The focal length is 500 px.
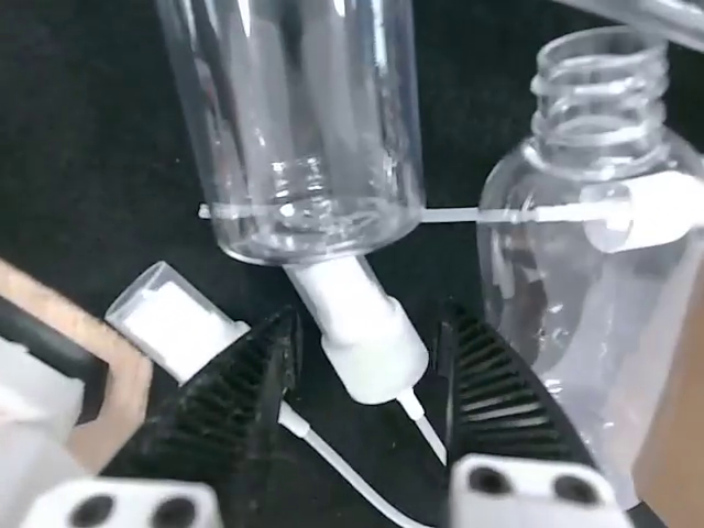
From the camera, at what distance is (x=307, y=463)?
161 mm

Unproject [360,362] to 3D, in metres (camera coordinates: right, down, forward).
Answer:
(0.004, 0.025, 0.122)

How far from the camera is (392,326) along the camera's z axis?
0.402ft

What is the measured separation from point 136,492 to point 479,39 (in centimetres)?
11.9

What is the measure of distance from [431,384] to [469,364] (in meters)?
0.057

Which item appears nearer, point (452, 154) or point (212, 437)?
point (212, 437)

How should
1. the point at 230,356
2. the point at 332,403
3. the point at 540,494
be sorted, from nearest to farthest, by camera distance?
the point at 540,494 < the point at 230,356 < the point at 332,403

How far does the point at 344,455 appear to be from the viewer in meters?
0.163

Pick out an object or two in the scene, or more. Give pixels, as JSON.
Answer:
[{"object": "thin dip tube", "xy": [506, 215]}]

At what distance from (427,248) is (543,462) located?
0.228 feet

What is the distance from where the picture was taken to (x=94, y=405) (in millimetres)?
137

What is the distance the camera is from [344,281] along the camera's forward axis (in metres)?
0.118

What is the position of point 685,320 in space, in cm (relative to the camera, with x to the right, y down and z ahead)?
(10.0, 1.8, 14.7)

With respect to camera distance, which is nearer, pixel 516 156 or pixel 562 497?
pixel 562 497

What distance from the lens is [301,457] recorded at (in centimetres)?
16.0

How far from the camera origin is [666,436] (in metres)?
0.148

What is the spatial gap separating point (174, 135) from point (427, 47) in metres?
0.063

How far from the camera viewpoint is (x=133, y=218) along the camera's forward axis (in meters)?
0.120
